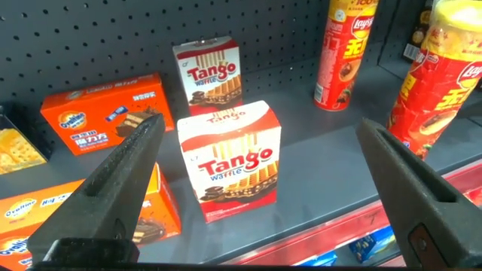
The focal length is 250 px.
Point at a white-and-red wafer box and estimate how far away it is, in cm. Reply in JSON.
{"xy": [230, 136], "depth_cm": 23.4}
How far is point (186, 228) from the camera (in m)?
0.317
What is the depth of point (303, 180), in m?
0.364
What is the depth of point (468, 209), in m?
0.073
